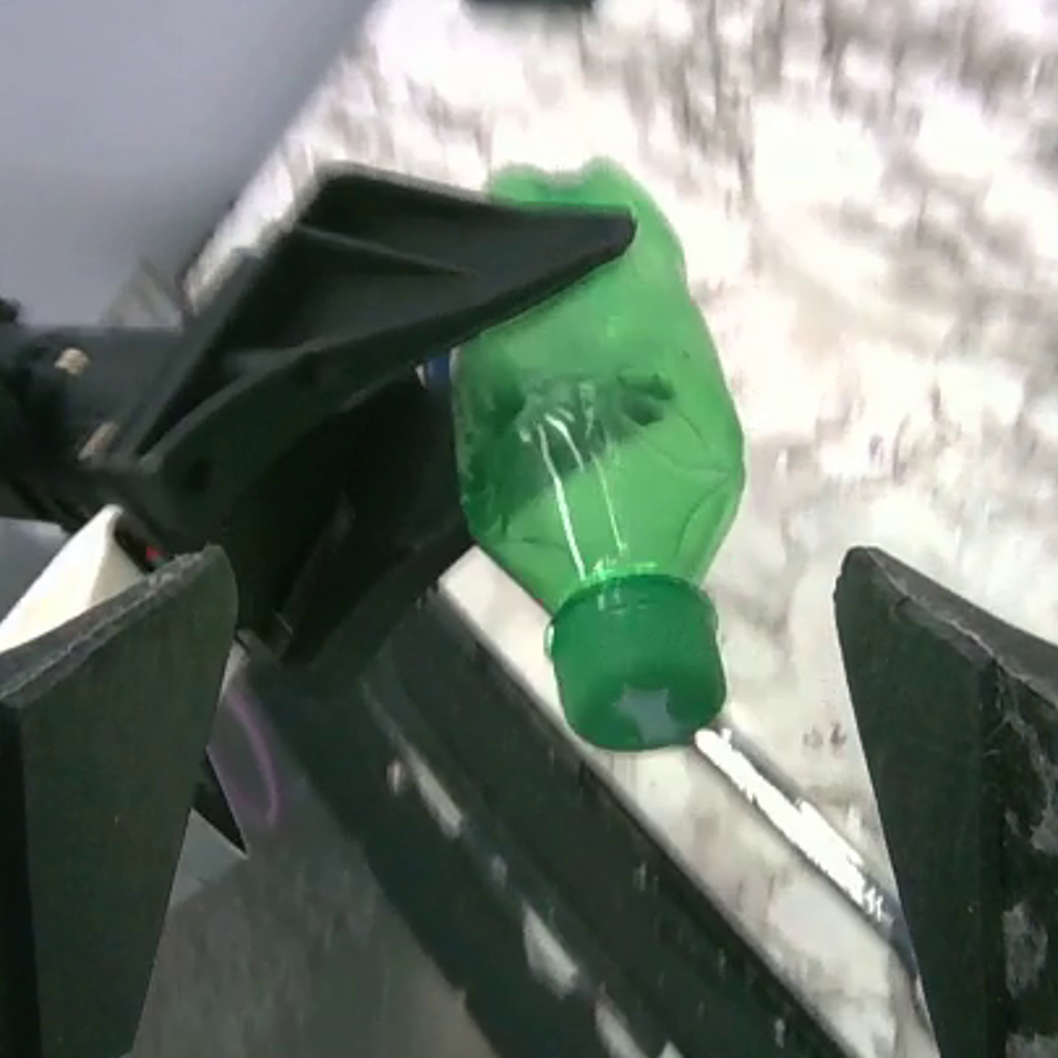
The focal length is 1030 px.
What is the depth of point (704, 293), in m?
0.555
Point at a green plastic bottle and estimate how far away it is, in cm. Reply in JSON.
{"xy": [596, 419], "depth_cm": 20.6}
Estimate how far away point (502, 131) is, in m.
0.663
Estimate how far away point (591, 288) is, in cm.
23.2
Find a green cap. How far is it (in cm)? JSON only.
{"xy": [636, 654], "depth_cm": 17.6}
